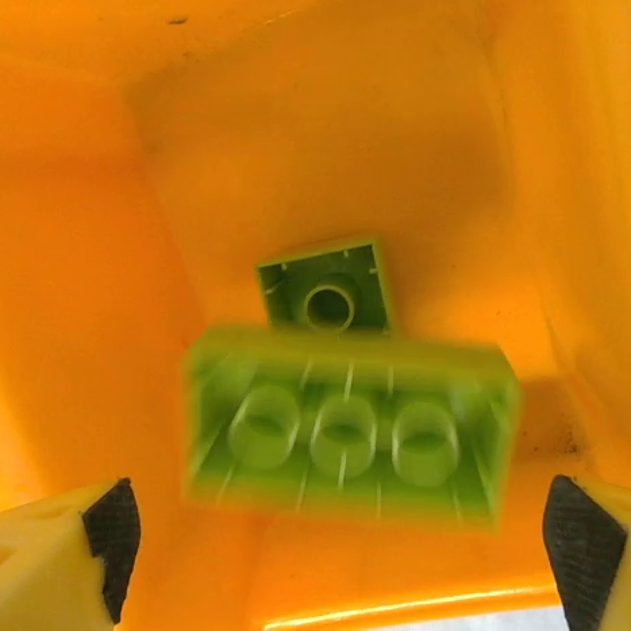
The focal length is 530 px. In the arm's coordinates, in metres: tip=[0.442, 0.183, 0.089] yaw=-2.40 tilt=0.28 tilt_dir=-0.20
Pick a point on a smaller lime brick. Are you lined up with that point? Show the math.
Smaller lime brick: at (327, 293)
Spot straight below the gripper: (355, 452)
Gap right in the image ~ -0.012 m
Gap up in the image ~ 0.026 m
Image right, in the arm's axes = (cos(yaw), sin(yaw)) = (cos(-2.40), sin(-2.40)) = (-0.737, -0.675)
Image up, in the arm's axes = (-sin(yaw), cos(yaw)) = (0.675, -0.737)
Move = gap right * image right + gap up * image up = -0.012 * (-0.737, -0.675) + 0.026 * (0.675, -0.737) = (0.026, -0.011) m
Target = tip + move = (0.442, 0.183) + (0.026, -0.011) = (0.468, 0.172) m
Length of the move = sqrt(0.026**2 + (-0.011)**2) = 0.028 m
Lined up (within 0.02 m)? 0.028 >= 0.02, so no
